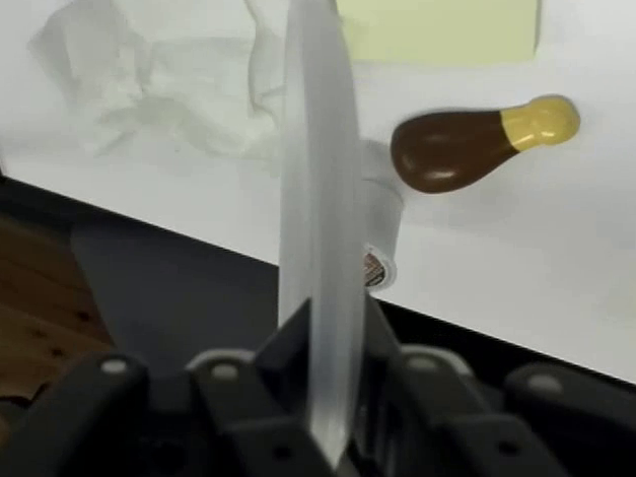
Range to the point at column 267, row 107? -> I'd say 37.0 centimetres.
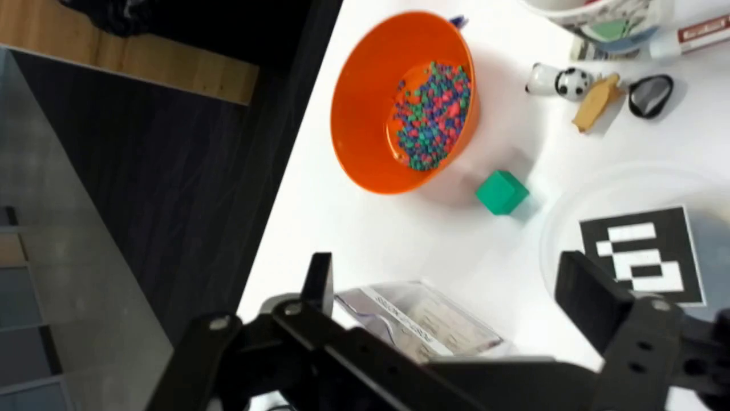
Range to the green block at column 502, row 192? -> I'd say 36.3 centimetres.
